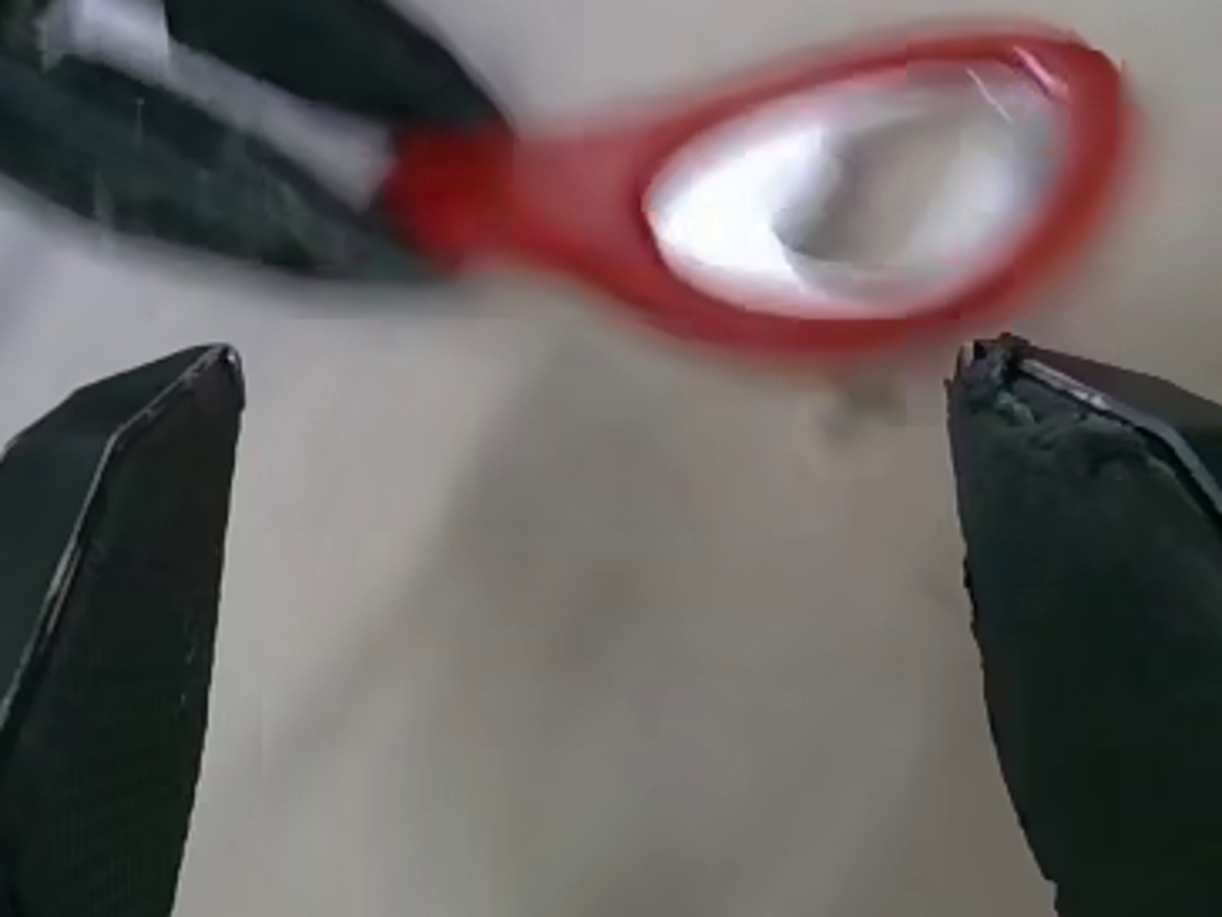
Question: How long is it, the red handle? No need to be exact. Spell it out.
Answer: six centimetres

